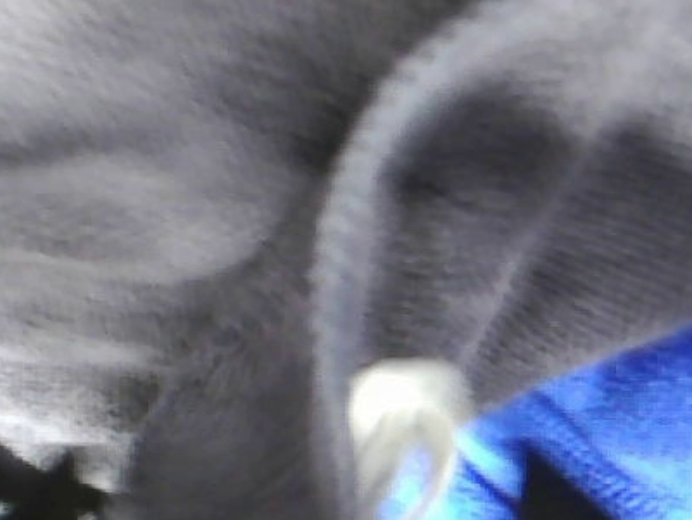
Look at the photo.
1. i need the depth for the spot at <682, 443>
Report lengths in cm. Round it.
12
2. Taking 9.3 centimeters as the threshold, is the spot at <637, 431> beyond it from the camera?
Yes.
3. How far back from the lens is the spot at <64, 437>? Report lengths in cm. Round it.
13
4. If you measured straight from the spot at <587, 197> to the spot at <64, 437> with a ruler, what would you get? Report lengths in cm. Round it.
9
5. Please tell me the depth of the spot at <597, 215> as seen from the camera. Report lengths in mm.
97
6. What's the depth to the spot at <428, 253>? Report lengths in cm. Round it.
9
